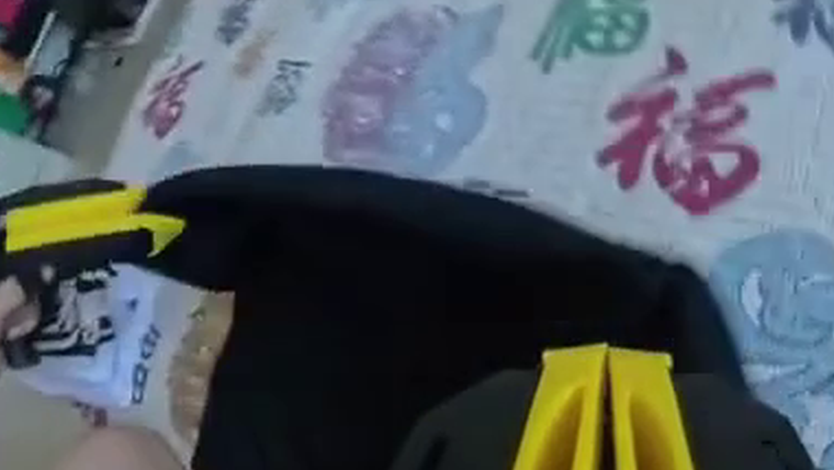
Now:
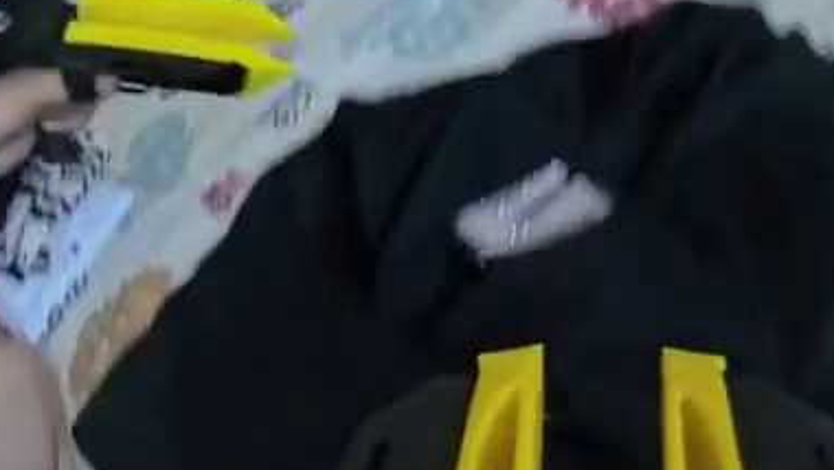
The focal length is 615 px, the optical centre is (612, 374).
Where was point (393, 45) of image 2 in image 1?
out of view
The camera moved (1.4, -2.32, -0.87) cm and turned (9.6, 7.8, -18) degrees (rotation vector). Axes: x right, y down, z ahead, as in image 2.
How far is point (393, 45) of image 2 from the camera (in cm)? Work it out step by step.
Match in image 1: out of view, so can't triangulate
Depth by eye ≈ 50.3 cm
